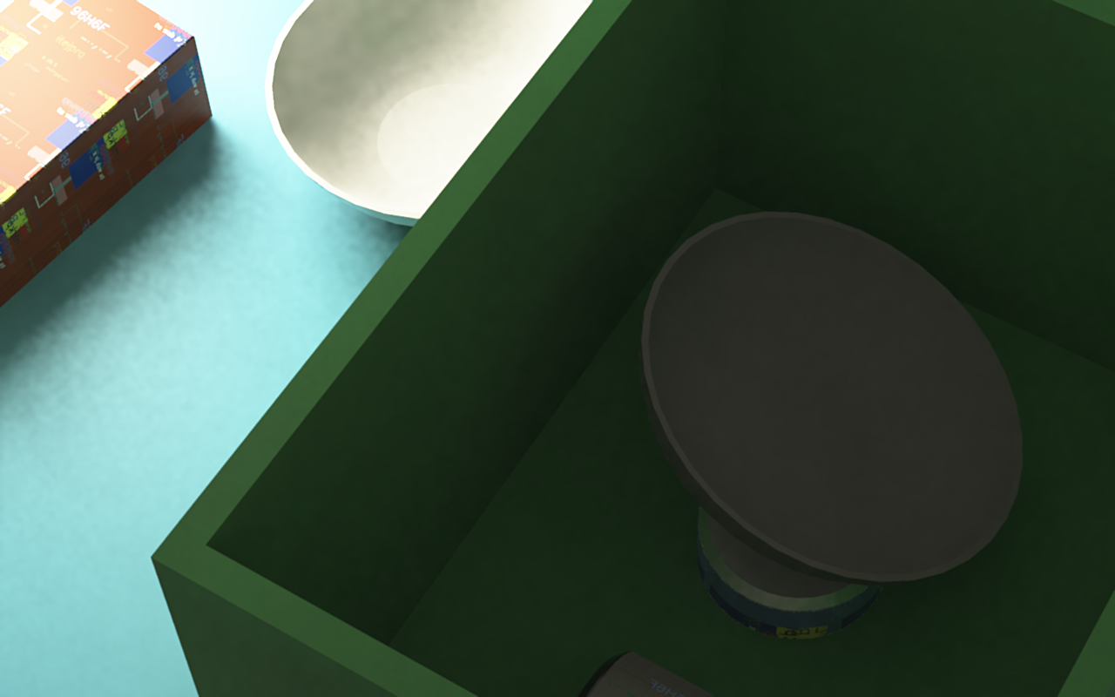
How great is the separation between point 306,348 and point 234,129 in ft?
0.466

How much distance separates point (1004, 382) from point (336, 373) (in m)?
0.327

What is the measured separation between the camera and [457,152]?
3.817ft

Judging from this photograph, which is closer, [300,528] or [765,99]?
[300,528]

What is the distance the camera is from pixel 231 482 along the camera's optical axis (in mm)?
809

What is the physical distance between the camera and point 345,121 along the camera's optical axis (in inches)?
46.01

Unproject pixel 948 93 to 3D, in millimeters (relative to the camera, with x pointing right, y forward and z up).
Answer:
(168, 1001, 110)

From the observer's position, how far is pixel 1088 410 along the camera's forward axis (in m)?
1.073

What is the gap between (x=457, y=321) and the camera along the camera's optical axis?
0.915m

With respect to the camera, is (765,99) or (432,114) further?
(432,114)

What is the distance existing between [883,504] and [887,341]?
0.078 m

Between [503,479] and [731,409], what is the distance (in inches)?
4.62

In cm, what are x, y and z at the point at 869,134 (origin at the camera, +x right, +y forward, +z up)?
(14.1, 105.1, 9.7)

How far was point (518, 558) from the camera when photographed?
1036mm

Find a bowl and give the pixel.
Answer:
(828, 400)

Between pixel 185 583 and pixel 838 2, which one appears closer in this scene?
pixel 185 583

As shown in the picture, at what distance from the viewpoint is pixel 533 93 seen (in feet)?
2.964

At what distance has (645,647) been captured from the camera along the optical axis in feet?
3.314
